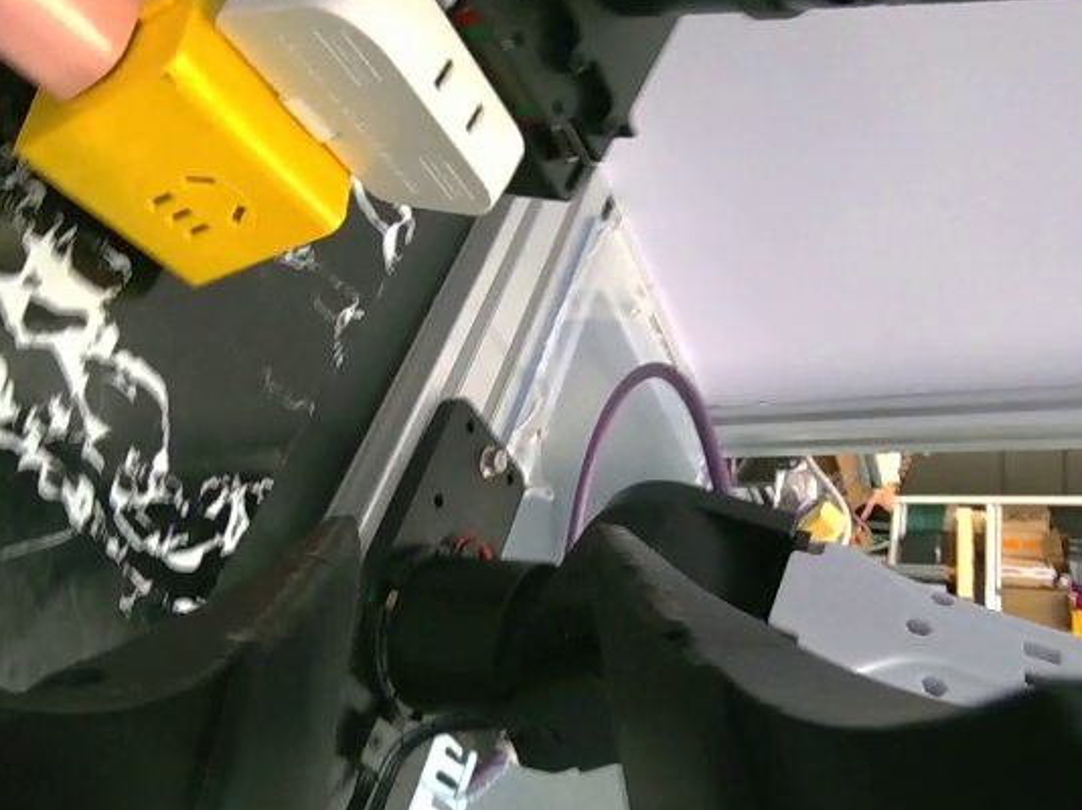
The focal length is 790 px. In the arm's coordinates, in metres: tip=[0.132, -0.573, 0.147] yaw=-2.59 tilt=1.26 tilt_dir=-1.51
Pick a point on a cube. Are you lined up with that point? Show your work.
Cube: at (181, 165)
Going straight down, the gripper lands at: (94, 544)
Gap right in the image ≈ -0.020 m, ignoring height (the point only appears right of the landing spot because of the viewpoint)
Gap up in the image ≈ 0.088 m
Image right, in the arm's axes = (cos(yaw), sin(yaw)) = (cos(-2.59), sin(-2.59)) = (-0.852, -0.524)
Image up, in the arm's axes = (-sin(yaw), cos(yaw)) = (0.524, -0.852)
Move = gap right × image right + gap up × image up = -0.020 × (-0.852, -0.524) + 0.088 × (0.524, -0.852) = (0.063, -0.064) m
Target = tip + move = (0.132, -0.573) + (0.063, -0.064) = (0.195, -0.637) m
Length of the move = √(0.063² + (-0.064)²) = 0.090 m
Lined up (within 0.02 m)? 0.090 ≥ 0.02, so no
